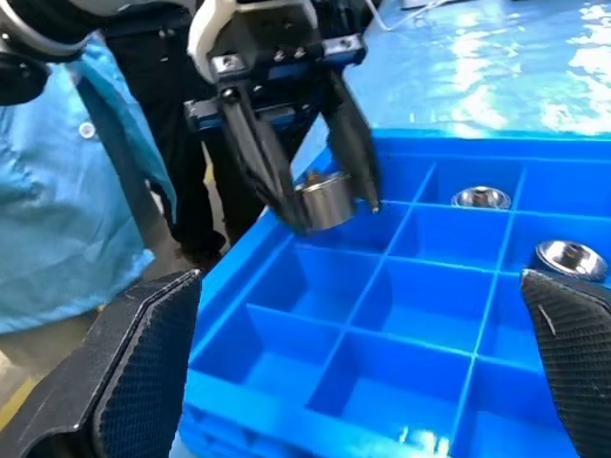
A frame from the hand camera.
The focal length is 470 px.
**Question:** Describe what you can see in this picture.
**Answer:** A robotic gripper holds a round metal part over a blue tray divided into compartments, with a person in a light-blue coat standing at the left and more metal parts in the tray at the right.

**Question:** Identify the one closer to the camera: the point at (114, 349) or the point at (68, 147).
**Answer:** the point at (114, 349)

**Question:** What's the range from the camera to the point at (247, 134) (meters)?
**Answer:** 0.207m

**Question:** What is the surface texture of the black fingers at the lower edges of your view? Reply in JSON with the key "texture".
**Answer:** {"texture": "fine ridges or grid"}

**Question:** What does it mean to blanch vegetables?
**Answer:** Boil briefly, then cool in ice water

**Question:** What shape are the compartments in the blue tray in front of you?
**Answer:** Roughly rectangular

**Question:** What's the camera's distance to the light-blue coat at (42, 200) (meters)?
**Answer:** 0.512m

